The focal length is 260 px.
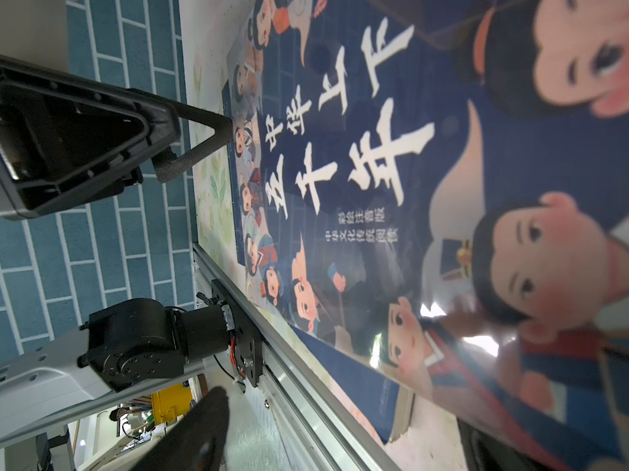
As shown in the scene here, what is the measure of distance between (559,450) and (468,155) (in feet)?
0.21

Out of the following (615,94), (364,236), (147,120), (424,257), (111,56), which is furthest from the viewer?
(111,56)

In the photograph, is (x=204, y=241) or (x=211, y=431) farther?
(x=204, y=241)

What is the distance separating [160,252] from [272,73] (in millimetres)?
573

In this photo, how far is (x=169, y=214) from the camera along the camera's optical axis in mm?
611

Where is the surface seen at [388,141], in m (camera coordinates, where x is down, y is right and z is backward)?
(-0.027, 0.024, -0.083)

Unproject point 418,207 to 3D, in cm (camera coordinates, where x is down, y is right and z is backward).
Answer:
(-0.7, 3.1, -7.5)

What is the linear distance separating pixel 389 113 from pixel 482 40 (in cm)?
2.8

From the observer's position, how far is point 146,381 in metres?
0.32

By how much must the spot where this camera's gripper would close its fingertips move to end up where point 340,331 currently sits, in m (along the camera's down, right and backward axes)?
(-0.015, 0.004, -0.020)

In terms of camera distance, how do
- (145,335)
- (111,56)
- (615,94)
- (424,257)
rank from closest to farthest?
(615,94) < (424,257) < (145,335) < (111,56)

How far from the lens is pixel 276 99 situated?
146 mm

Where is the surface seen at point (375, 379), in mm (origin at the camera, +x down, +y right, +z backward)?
(68, 31, -129)

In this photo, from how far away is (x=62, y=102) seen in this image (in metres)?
0.14

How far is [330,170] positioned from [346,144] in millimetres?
14

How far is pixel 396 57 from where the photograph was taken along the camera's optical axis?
0.258 ft

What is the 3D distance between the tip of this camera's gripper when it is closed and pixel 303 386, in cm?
16.7

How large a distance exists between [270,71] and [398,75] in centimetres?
9.4

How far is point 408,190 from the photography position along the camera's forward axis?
0.08 meters

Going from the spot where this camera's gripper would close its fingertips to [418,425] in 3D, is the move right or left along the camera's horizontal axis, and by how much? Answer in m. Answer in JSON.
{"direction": "right", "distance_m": 0.045}

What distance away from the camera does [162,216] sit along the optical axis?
1.982ft

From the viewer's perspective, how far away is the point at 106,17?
1.687 ft

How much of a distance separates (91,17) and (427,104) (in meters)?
0.67

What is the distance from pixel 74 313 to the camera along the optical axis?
556mm

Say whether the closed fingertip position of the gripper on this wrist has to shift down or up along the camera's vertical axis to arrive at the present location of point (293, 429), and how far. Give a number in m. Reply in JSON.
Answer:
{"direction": "down", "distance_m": 0.128}

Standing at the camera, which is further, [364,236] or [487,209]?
[364,236]
